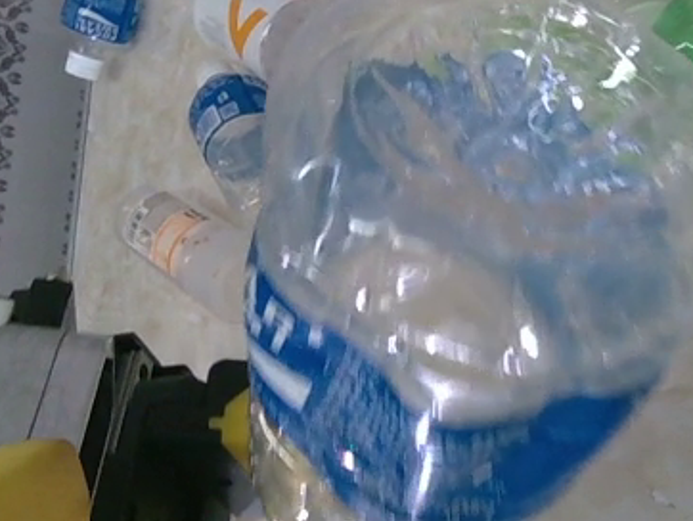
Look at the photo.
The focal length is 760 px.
Q: which one closer to camera, point (230, 192) or point (144, 458)?
[A] point (144, 458) [B] point (230, 192)
A: A
Q: Which is at a greater distance from the camera, point (240, 385) or point (228, 138)?
[A] point (240, 385) [B] point (228, 138)
A: B
Q: Looking at this photo, would you say point (257, 77) is nearer to the camera than point (25, 196)?
[A] No [B] Yes
A: B
Q: Give me the range from the camera to point (542, 481).
[A] 72mm [B] 107mm [C] 48mm
A: B
